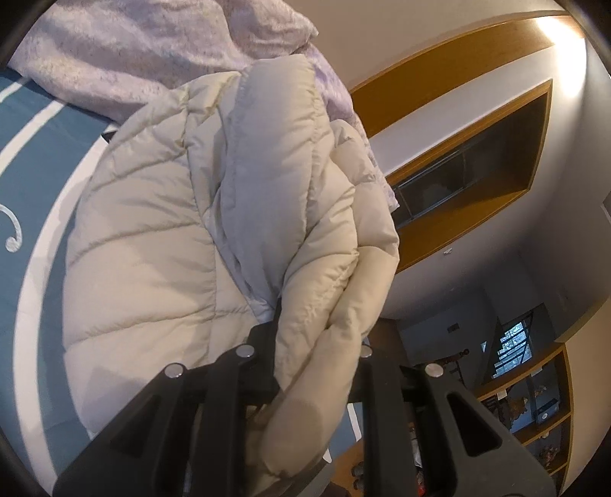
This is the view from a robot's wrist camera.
The surface at (448, 194) has a depth from the camera of 1.5 meters.
Measured from the camera, the surface at (490, 216) is 1.3 meters away.
In the depth comparison of the surface at (343, 93) and the surface at (437, 90), the closer one is the surface at (343, 93).
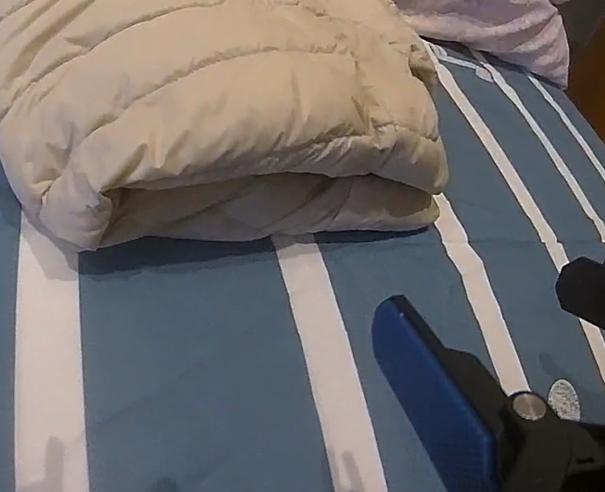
The surface at (130, 110) has a depth from the camera of 0.2 meters.
Measured from the camera, the surface at (14, 27) is 0.2 meters away.
In the depth comparison of the surface at (173, 448) and the surface at (313, 203), the closer one is the surface at (173, 448).
